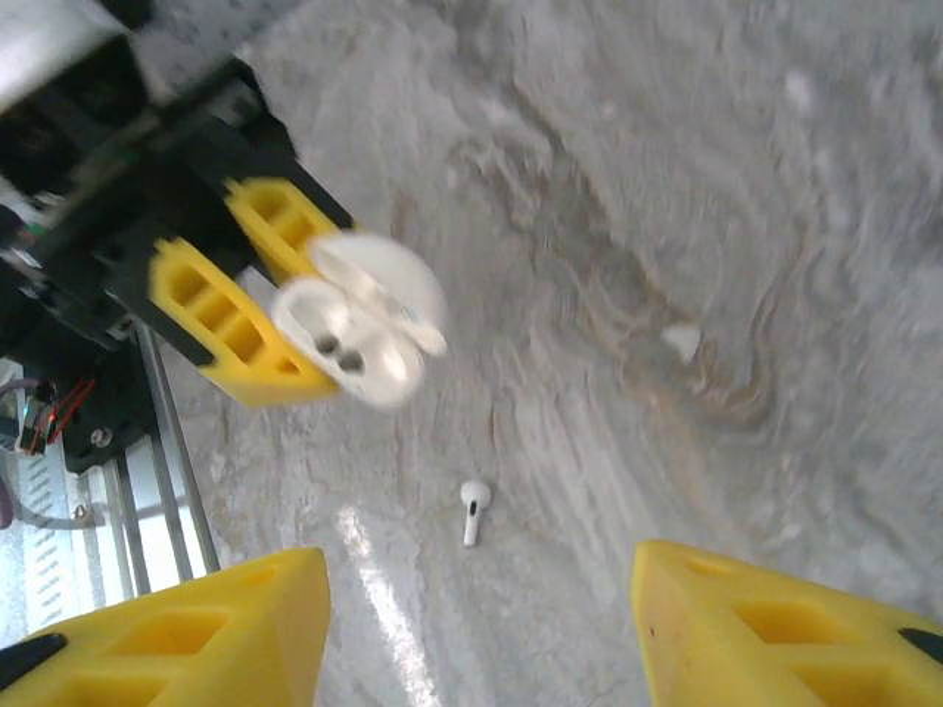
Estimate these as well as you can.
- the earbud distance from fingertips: 21.1cm
